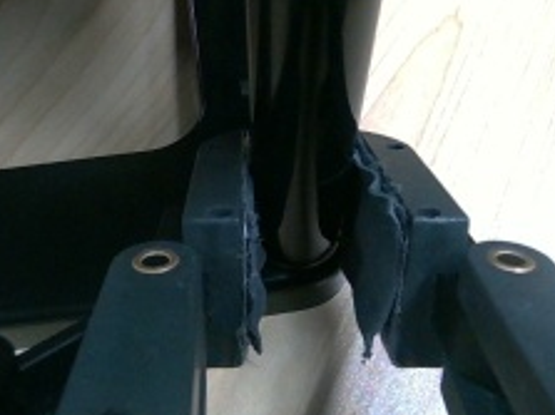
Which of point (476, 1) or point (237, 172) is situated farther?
point (476, 1)

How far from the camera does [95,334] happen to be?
0.198 ft

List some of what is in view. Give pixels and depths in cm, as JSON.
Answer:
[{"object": "black post", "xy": [309, 83], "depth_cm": 7.2}]

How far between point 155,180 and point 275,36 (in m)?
0.061

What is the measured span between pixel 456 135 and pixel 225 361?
0.095m

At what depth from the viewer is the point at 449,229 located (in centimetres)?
7.8

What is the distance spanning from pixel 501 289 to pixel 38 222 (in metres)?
0.090

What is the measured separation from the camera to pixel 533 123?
5.91 inches

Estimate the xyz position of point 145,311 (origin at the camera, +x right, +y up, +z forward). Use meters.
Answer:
(-0.016, -0.012, 0.064)

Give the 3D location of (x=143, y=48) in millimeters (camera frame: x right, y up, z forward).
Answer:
(-41, 48, 162)

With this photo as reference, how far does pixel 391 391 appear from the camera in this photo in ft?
0.369

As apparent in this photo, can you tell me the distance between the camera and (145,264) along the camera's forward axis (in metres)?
0.074

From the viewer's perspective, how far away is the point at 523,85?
15.7 centimetres

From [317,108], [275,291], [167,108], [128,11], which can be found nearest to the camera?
[317,108]

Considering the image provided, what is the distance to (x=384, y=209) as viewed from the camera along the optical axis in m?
0.084

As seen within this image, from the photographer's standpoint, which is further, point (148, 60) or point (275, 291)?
point (148, 60)

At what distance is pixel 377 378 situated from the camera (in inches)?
4.48

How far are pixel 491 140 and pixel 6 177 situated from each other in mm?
125
